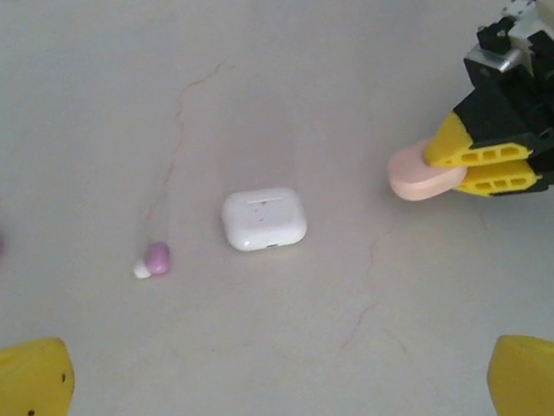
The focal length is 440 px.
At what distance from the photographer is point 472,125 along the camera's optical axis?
0.974 feet

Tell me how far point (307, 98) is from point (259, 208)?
14.4 cm

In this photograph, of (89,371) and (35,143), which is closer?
(89,371)

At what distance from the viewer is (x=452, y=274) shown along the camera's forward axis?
339 mm

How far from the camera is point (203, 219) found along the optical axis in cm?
32.6

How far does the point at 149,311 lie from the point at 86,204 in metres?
0.093

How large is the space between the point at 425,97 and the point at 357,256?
0.201 metres

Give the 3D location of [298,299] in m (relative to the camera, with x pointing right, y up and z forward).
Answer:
(0.015, -0.063, 0.307)

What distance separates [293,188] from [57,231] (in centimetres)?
17.4

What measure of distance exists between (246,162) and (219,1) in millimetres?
211

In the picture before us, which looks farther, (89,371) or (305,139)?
(305,139)

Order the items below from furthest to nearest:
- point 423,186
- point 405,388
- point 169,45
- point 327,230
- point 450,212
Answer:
point 169,45
point 450,212
point 327,230
point 423,186
point 405,388

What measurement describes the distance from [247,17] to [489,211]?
303mm

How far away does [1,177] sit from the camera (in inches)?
12.38

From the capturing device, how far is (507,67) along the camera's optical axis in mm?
332

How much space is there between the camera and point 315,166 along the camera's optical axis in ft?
1.214

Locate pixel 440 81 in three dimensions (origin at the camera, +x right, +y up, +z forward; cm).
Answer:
(17.0, 13.1, 45.7)

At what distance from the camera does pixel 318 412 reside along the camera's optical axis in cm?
27.2

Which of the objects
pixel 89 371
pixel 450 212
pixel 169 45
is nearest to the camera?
pixel 89 371

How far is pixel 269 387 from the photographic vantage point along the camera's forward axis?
0.275 meters

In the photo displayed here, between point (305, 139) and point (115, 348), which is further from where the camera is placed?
point (305, 139)

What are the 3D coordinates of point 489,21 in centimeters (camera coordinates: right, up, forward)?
(26.0, 22.7, 53.3)

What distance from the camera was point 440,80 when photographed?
0.458 metres
